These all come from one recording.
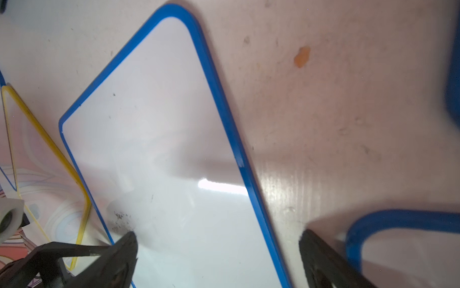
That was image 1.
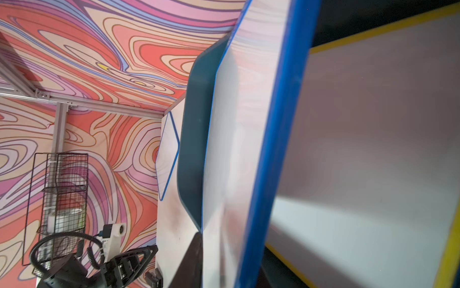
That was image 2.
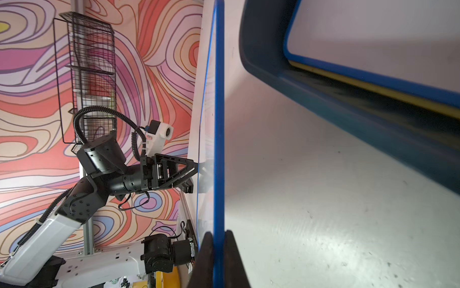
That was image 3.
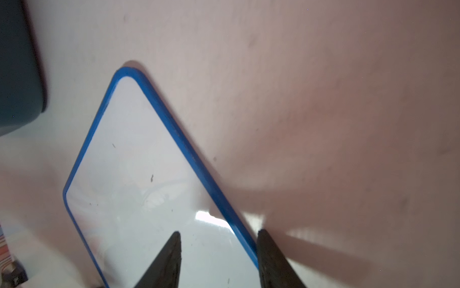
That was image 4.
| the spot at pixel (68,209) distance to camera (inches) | 8.5 |
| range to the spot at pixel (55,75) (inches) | 6.3 |
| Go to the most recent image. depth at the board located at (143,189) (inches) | 5.3 |
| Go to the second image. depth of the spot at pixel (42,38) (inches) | 14.2 |
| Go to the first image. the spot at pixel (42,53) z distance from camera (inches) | 6.6 |
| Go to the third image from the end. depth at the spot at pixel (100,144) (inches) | 27.6 |
